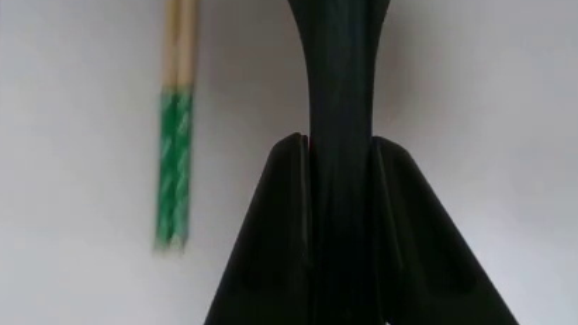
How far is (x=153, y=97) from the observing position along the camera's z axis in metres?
0.204

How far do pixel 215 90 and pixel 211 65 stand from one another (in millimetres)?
11

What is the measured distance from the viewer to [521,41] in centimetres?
20.2

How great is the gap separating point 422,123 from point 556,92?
0.063 metres

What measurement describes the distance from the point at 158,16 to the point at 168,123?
4.6cm

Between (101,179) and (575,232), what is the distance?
22.0cm

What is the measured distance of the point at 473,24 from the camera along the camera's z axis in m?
0.201

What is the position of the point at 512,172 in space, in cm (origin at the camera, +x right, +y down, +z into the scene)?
(10.4, 0.5, 20.9)

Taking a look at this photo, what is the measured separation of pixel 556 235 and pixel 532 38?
92 mm

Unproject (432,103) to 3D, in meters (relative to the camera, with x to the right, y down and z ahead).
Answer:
(0.065, -0.027, 0.206)

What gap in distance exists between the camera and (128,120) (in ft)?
0.673

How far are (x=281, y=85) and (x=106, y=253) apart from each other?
113mm

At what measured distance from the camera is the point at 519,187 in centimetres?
20.9

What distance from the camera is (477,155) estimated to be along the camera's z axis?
0.684 feet

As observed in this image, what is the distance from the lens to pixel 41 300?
0.218 m

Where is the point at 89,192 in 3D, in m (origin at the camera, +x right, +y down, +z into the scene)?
(-0.090, 0.013, 0.211)

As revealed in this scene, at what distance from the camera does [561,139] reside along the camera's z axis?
0.206m

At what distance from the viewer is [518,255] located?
21.1 centimetres
